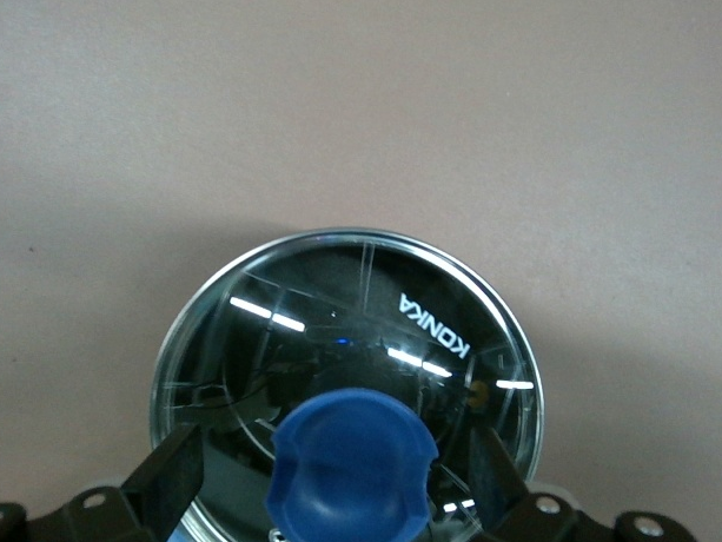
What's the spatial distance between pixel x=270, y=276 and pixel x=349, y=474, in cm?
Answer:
~8.4 centimeters
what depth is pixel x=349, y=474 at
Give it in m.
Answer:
~0.153 meters
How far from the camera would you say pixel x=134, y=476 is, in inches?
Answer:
~4.5 inches
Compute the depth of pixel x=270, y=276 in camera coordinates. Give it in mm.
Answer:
~191 millimeters
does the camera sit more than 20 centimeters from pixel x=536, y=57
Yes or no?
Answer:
yes
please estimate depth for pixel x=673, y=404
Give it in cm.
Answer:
~29.3 centimeters
